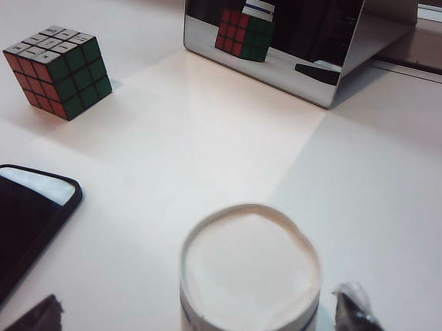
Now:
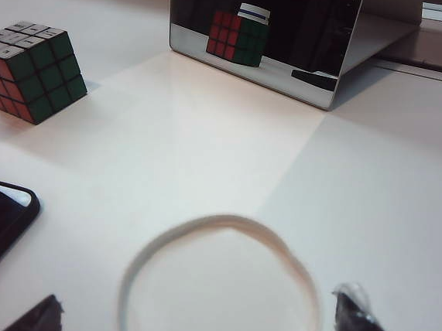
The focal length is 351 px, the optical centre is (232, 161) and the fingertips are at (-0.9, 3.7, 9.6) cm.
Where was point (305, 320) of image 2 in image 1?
[309, 277]
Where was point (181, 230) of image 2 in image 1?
[217, 216]
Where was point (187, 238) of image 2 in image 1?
[223, 221]
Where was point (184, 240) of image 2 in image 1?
[221, 223]
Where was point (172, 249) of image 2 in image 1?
[212, 231]
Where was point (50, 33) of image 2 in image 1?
[81, 39]
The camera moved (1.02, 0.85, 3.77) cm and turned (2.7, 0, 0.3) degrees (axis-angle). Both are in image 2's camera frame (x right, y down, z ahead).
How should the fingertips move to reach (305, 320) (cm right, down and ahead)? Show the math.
Same point in image 1: (309, 277)
Lens distortion: small
Corrected for the turn = (309, 277) rotated by (-2.7, 0, -0.3) degrees = (311, 295)
Shift in y = 295 - 320 = -25 px
Pixels from centre = 295 - 161 = 134 px
Depth = (focal length * move down - pixels from centre * move ahead) / shift = (351 * 0.85 - 134 * 3.77) / (-25) = (298.35 - 505.18) / (-25) = -206.83 / (-25) = 8.3 cm
Right of the camera = (x - centre x) * depth / focal length = (305 - 232) * 8.3 / 351 = 1.7 cm
Down from the camera = (y - centre y) * depth / focal length = (320 - 161) * 8.3 / 351 = 3.8 cm
Offset = (right, down, depth) - fingertips = (1.7, 3.8, 8.3) - (-0.9, 3.7, 9.6) = (2.6, 0.1, -1.3) cm
If I closed now, would that point be between the fingertips? maybe
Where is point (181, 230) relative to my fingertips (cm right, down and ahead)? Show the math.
Same point in image 1: (217, 216)
Lens distortion: small
Corrected for the turn = (217, 216) rotated by (-2.7, 0, -0.3) degrees = (217, 233)
Shift in x = 217 - 181 = 36 px
Pixels from centre = 217 - 232 = -15 px
Depth = (focal length * move right - pixels from centre * move ahead) / shift = (351 * 1.02 - (-15) * 3.77) / 36 = (358.02 - (-56.55)) / 36 = 414.57 / 36 = 11.5 cm
Right of the camera = (x - centre x) * depth / focal length = (181 - 232) * 11.5 / 351 = -1.7 cm
Down from the camera = (y - centre y) * depth / focal length = (230 - 161) * 11.5 / 351 = 2.3 cm
Offset = (right, down, depth) - fingertips = (-1.7, 2.3, 11.5) - (-0.9, 3.7, 9.6) = (-0.8, -1.4, 1.9) cm
If I closed now, would that point be between the fingertips? no
